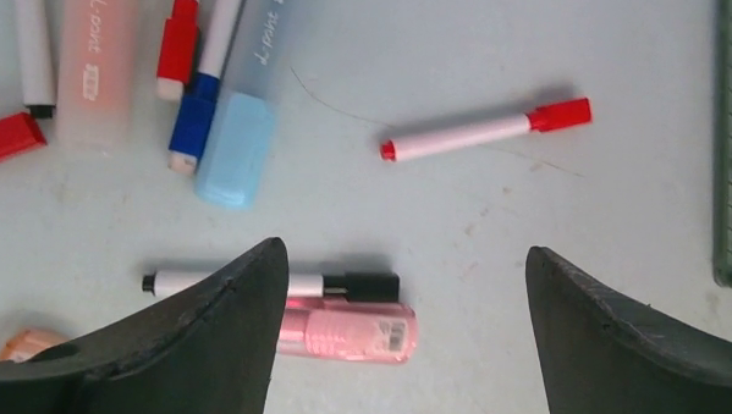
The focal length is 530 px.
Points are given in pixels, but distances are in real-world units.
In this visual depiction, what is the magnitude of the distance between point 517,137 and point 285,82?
11.2cm

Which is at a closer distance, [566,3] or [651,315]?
[651,315]

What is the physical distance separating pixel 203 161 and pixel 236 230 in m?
0.033

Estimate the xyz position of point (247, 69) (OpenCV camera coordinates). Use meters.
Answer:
(-0.046, -0.055, 0.211)

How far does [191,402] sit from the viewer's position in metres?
0.088

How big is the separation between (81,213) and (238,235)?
0.197ft

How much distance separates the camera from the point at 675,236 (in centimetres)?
27.4

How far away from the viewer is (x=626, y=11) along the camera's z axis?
0.843 feet

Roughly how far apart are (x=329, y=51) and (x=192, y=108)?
63 mm

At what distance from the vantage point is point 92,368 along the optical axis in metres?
0.069

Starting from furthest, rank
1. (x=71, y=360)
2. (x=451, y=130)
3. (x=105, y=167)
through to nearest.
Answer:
1. (x=451, y=130)
2. (x=105, y=167)
3. (x=71, y=360)

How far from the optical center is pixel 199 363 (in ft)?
0.301

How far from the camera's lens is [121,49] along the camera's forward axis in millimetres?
201

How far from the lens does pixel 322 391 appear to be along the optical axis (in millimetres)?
241

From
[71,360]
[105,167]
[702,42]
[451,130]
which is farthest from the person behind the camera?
[702,42]

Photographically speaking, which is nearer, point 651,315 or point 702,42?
point 651,315

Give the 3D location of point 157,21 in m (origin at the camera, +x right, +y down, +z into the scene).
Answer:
(-0.083, -0.074, 0.214)

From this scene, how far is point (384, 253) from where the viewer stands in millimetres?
241

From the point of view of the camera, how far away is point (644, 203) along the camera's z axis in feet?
0.880

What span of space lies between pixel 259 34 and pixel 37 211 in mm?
110

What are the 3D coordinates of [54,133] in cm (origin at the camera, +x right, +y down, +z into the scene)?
(-11.9, -2.8, 21.0)

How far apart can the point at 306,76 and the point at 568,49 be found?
0.429 feet

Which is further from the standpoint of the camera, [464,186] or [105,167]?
[464,186]
